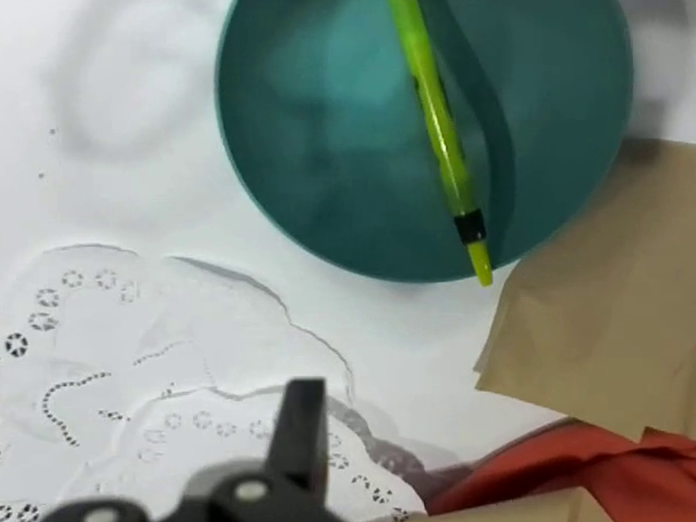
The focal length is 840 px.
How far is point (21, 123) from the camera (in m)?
0.41
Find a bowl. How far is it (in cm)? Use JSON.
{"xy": [322, 130], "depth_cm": 40.3}
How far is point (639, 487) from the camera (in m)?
0.54
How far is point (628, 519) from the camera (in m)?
0.55
